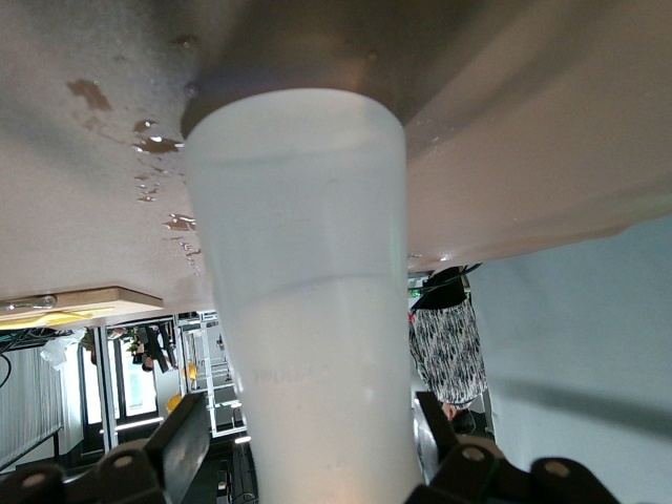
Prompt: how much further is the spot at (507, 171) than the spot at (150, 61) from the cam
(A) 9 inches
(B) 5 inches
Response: B

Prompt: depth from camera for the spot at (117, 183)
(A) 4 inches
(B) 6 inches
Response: B

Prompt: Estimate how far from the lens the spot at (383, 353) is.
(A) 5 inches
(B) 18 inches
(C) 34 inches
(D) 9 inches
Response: A

